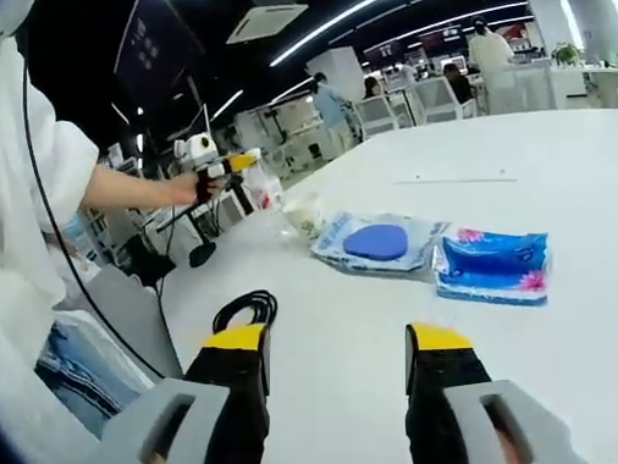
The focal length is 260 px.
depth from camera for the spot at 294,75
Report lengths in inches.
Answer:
~187.6 in
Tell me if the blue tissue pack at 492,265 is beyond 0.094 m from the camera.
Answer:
yes
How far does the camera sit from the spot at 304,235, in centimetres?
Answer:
~46.5 cm
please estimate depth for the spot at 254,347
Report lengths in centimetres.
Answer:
~8.8 cm
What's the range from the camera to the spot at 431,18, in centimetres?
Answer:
~367.5 cm
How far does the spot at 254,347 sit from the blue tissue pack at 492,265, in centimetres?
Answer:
~25.7 cm
